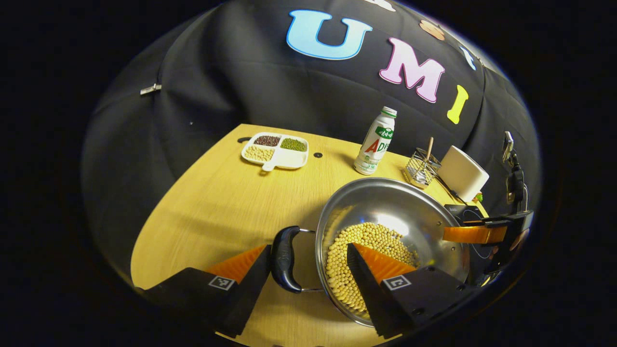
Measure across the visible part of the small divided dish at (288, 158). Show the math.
Actual size ~ 16.4 cm
Opposite edges: (242, 149), (307, 156)
Size in pixels = sqrt((307 - 242)**2 + (156 - 149)**2) = 65 px
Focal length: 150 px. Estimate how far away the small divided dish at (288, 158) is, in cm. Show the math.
Distance from the camera = focal length * actual size / size in pixels = 150 * 16.4 / 65 = 37.8 cm
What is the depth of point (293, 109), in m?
0.54
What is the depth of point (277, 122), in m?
0.56
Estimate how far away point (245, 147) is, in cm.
34.8
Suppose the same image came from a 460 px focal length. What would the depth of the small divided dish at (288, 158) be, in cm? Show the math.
Distance from the camera = focal length * actual size / size in pixels = 460 * 16.4 / 65 = 116.1 cm
